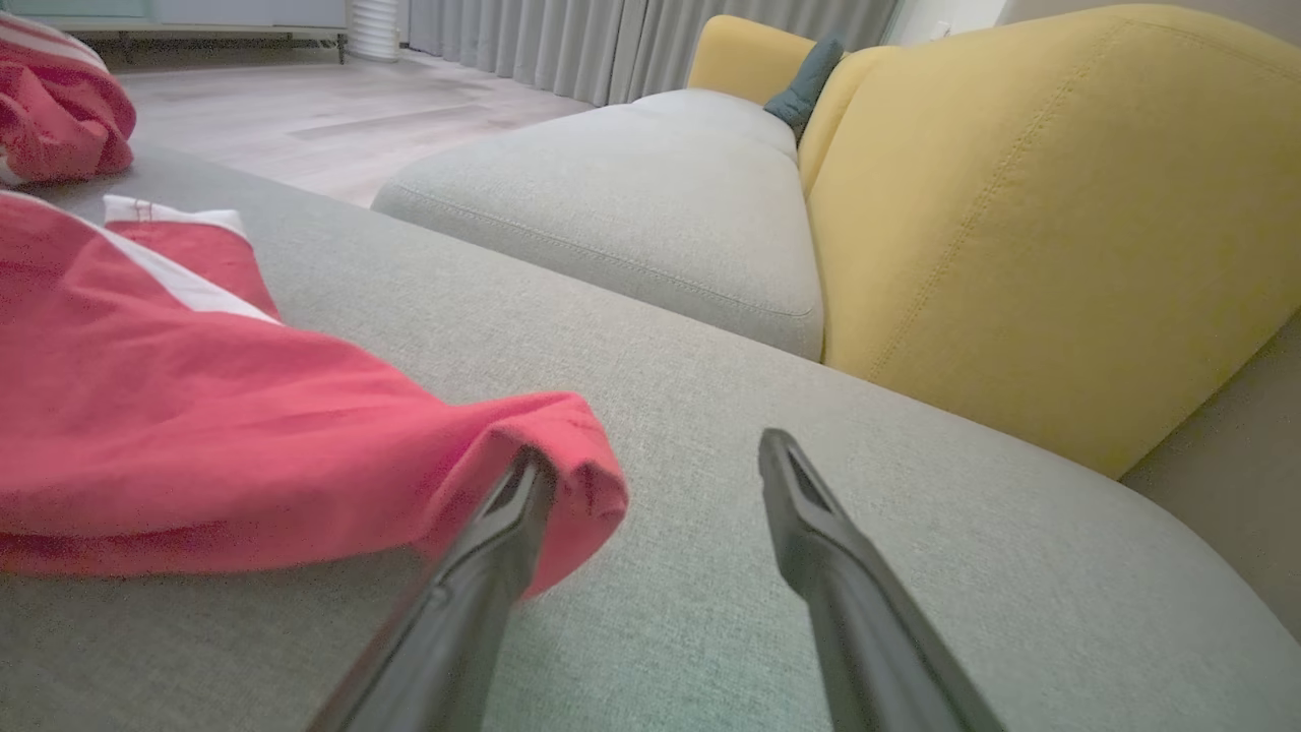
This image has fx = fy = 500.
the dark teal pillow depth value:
203 cm
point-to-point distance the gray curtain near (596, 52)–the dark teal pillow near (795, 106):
187 cm
